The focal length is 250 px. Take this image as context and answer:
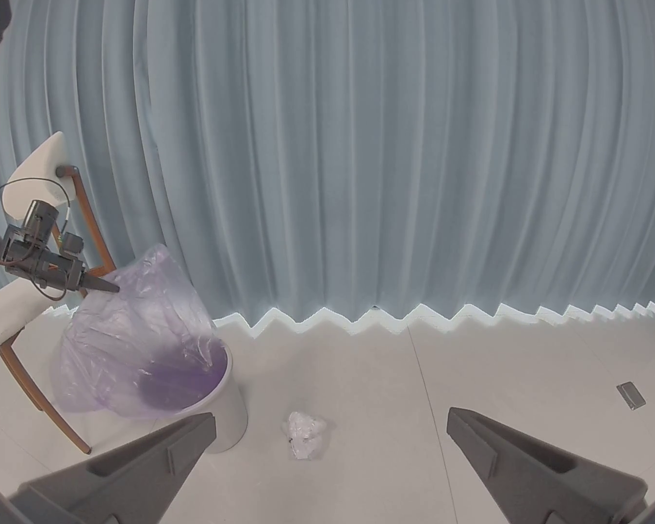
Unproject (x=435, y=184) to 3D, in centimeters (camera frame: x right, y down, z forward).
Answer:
(31.4, -23.1, 69.0)

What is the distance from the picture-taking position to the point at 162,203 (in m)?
0.718

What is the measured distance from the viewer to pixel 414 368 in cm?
68.0

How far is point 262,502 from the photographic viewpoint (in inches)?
14.73

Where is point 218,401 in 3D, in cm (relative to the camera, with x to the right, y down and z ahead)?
(-21.8, 26.9, 42.4)

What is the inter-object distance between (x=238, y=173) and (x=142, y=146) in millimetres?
322

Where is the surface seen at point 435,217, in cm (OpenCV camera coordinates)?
(33.2, -14.2, 73.9)

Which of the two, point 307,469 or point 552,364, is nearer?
point 307,469

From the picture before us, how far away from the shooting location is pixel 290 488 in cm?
40.4

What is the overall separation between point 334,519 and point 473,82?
109.3 centimetres

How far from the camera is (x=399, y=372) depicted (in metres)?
0.674

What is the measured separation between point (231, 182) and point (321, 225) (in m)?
0.315

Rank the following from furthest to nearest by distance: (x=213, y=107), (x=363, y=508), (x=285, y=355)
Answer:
(x=285, y=355)
(x=213, y=107)
(x=363, y=508)

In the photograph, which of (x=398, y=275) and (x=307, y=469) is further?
(x=398, y=275)

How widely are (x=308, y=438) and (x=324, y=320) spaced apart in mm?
466

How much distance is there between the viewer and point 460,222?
0.731 meters

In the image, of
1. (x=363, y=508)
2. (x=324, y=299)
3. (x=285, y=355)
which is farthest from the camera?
(x=324, y=299)

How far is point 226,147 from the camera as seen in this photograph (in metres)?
0.672

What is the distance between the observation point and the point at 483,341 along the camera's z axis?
29.38 inches

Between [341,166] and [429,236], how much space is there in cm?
34.8

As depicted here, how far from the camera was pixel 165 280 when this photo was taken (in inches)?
17.20

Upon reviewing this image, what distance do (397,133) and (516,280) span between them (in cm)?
69.4

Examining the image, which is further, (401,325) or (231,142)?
(401,325)
